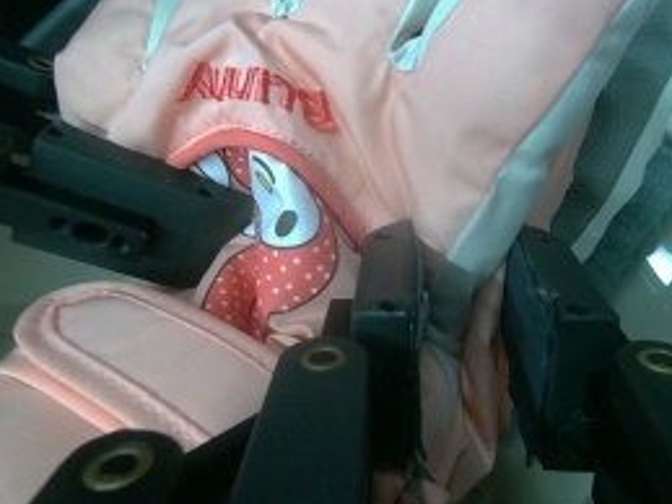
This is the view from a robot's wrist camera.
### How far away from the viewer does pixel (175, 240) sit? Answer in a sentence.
Pixel (175, 240) has a depth from the camera of 3.8 inches.

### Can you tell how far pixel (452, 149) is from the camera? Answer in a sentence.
Measured from the camera, pixel (452, 149) is 3.5 inches away.

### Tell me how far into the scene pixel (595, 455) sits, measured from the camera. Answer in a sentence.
In camera coordinates, pixel (595, 455) has a depth of 2.9 inches.

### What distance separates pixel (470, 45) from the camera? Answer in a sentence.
In this image, the depth of pixel (470, 45) is roughly 3.3 inches.

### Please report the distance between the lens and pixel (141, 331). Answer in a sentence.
Pixel (141, 331) is at a depth of 3.7 inches.

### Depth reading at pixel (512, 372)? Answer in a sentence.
Along the camera's viewing axis, pixel (512, 372) is 3.6 inches out.

